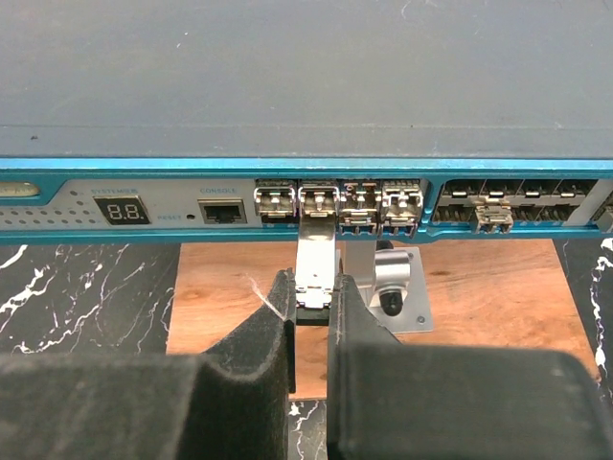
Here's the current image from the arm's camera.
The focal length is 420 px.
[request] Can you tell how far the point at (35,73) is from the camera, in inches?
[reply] About 7 in.
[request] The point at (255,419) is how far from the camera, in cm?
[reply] About 5 cm.
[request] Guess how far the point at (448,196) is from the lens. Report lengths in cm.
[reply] About 15 cm.
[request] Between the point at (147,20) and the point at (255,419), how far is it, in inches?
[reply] About 8 in.
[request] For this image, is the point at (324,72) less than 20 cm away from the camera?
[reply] Yes.
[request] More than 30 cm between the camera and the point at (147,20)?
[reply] No.
